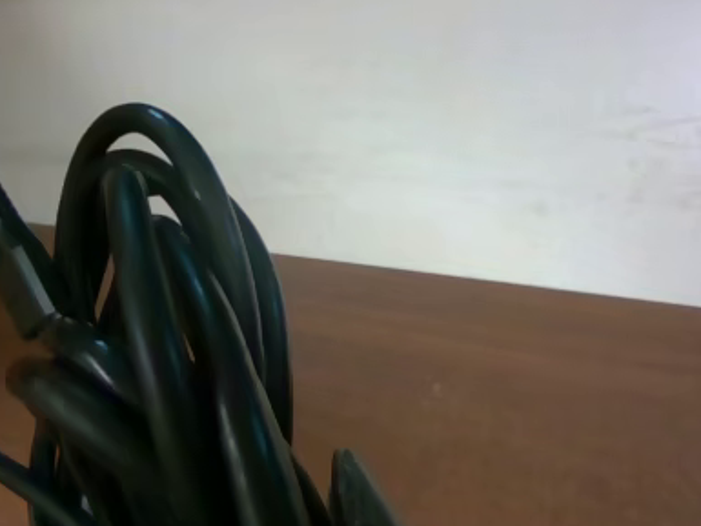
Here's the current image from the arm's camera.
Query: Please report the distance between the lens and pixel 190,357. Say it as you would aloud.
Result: Eight centimetres
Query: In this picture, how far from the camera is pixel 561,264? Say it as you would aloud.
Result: Sixty-seven centimetres
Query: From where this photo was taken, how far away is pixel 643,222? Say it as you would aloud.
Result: Sixty-two centimetres
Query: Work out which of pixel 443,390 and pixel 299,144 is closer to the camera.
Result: Pixel 443,390
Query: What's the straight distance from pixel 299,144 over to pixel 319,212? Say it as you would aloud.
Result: Nine centimetres
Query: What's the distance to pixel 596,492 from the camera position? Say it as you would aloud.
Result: Forty-six centimetres
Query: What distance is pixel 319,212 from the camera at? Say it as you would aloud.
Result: Seventy-five centimetres
